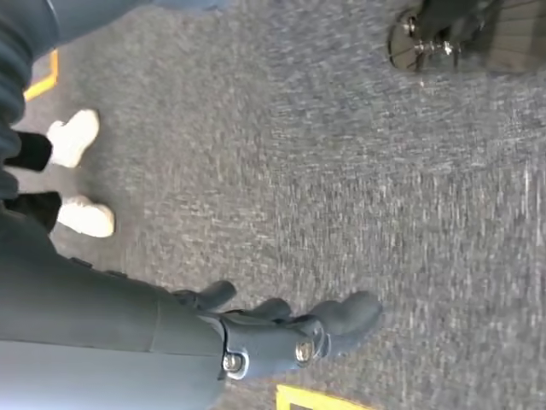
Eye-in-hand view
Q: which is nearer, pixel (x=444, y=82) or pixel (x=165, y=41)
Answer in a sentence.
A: Looking at pixel (x=444, y=82) and pixel (x=165, y=41), what sits nearer the lens is pixel (x=444, y=82).
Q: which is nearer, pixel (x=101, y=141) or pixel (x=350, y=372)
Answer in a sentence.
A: Looking at pixel (x=101, y=141) and pixel (x=350, y=372), what sits nearer the lens is pixel (x=350, y=372).
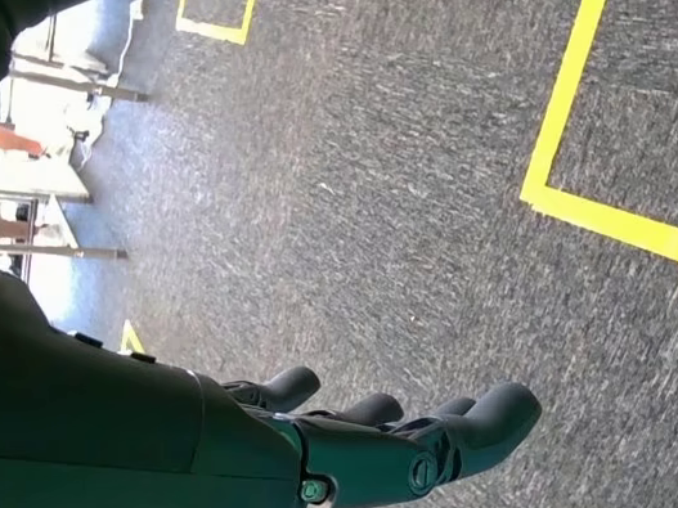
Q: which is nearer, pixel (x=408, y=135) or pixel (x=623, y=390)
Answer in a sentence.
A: Looking at pixel (x=408, y=135) and pixel (x=623, y=390), what sits nearer the lens is pixel (x=623, y=390).
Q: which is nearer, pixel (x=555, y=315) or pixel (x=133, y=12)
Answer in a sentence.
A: Looking at pixel (x=555, y=315) and pixel (x=133, y=12), what sits nearer the lens is pixel (x=555, y=315).
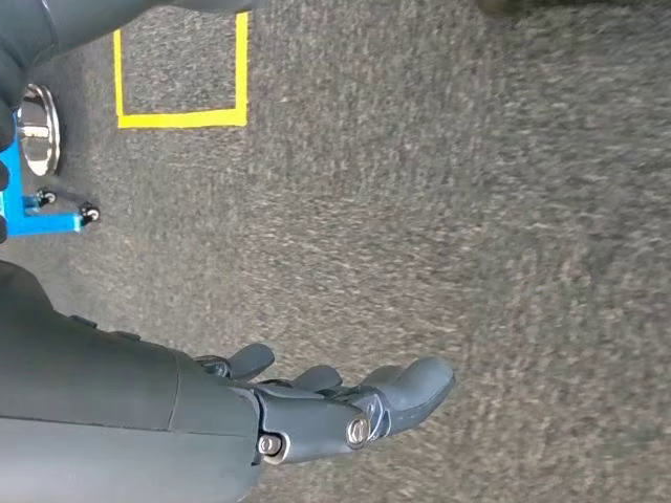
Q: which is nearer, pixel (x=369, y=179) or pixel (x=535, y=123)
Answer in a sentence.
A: Looking at pixel (x=369, y=179) and pixel (x=535, y=123), what sits nearer the lens is pixel (x=535, y=123).
